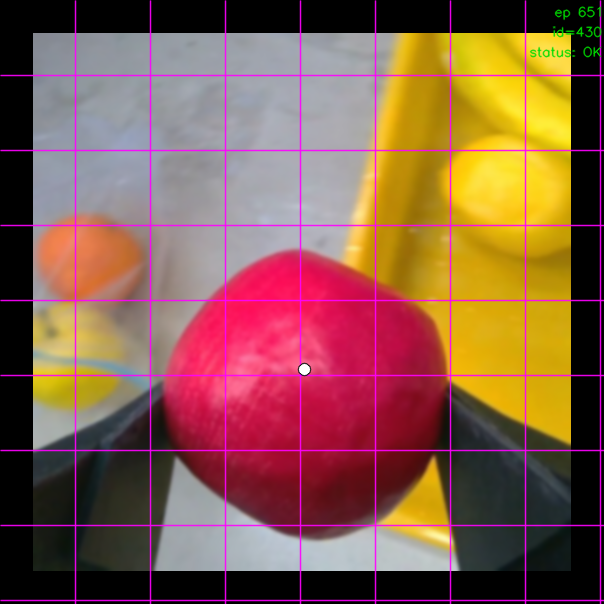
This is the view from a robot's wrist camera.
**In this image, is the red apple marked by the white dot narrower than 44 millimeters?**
No

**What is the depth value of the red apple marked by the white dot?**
103 millimeters

